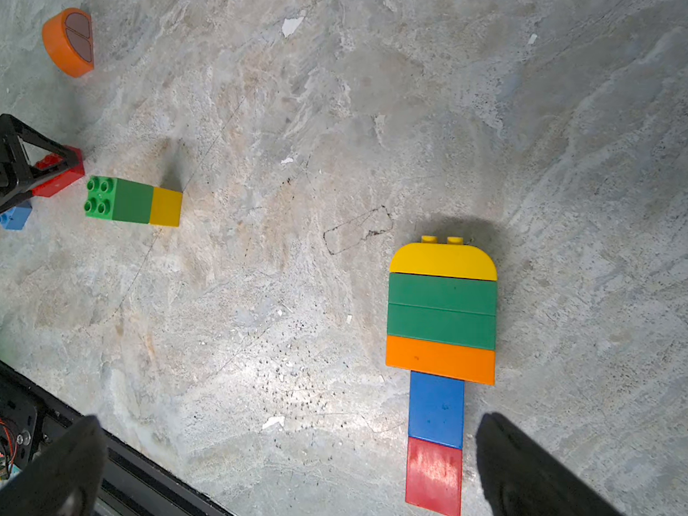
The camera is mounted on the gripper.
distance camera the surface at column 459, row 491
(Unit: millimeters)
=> 254 millimeters.
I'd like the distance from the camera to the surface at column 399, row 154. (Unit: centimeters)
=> 29 centimeters.
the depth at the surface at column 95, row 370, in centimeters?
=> 37 centimeters.
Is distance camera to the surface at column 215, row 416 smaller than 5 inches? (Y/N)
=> N.
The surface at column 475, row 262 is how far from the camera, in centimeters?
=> 25 centimeters.
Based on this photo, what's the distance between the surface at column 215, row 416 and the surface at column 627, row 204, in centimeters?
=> 34 centimeters.
